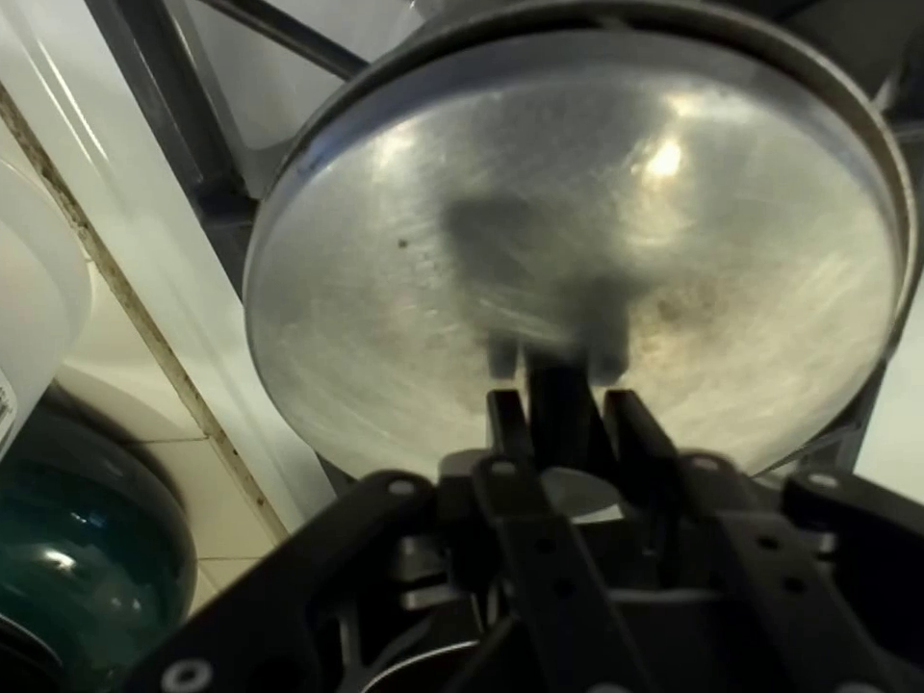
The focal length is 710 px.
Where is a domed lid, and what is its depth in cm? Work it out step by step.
Location: (415, 318)
Opposite edges: (251, 241), (917, 232)
Apparent span = √((917 - 251)² + (241 - 232)²) = 666 px
Real span ≈ 13.8 cm
Depth = focal length × real span / apparent span = 710 × 13.8 / 666 = 14.7 cm
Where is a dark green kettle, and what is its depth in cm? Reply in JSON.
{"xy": [78, 549], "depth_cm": 31.7}
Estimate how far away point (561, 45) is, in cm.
12.1
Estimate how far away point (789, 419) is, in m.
0.18
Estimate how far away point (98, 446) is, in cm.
34.2
